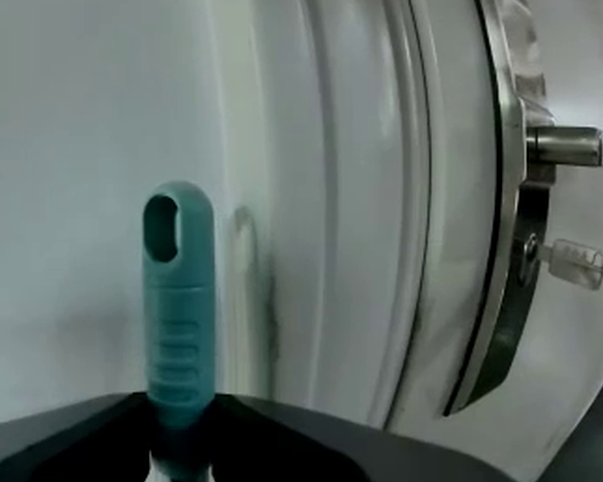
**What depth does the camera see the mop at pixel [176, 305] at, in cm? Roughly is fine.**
8cm

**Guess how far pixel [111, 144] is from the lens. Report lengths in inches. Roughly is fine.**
3in

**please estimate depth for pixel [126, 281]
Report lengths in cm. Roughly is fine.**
9cm

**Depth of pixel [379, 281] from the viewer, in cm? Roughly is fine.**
14cm

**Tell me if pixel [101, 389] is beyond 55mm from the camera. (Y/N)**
Y

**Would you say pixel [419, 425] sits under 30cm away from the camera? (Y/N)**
Y

